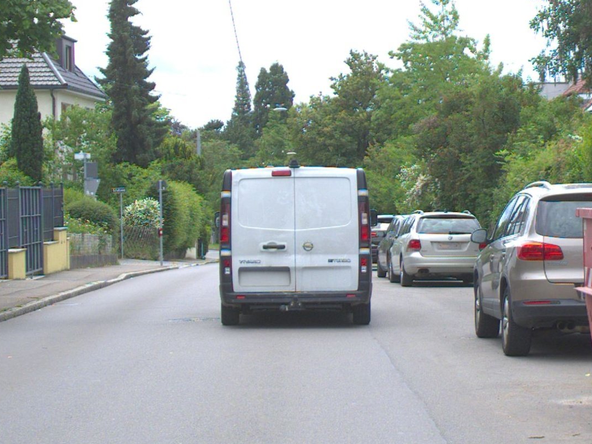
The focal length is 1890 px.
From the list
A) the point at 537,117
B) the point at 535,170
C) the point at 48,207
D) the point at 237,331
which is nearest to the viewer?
the point at 237,331

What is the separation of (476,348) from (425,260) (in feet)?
54.6

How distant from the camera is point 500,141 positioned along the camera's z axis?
55.9m

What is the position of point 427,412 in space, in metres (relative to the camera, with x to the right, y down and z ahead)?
(0.93, 1.34, 13.37)

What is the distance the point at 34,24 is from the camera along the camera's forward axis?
27.0m

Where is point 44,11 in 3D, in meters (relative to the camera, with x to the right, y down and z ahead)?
(-3.56, -2.96, 26.77)

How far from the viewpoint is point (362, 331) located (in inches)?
879

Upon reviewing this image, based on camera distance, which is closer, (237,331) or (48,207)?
(237,331)

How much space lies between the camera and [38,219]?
4273 cm

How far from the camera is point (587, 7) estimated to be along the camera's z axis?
103ft

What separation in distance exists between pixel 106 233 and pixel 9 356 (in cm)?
4008

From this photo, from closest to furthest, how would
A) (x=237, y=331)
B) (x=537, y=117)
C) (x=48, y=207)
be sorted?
(x=237, y=331) → (x=48, y=207) → (x=537, y=117)

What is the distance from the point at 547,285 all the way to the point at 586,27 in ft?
48.6

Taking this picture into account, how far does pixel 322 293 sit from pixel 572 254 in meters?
5.07

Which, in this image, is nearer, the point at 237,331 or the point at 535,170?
the point at 237,331

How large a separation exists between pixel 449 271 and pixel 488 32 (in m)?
41.8

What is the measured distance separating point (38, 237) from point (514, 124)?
19129 mm

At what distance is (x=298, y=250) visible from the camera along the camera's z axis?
21922 millimetres

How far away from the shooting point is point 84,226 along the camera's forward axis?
5408 centimetres

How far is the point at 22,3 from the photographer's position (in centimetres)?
2681

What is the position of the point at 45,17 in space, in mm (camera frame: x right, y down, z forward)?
(-3577, -2899, 27022)

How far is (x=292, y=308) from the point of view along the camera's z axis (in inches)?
864
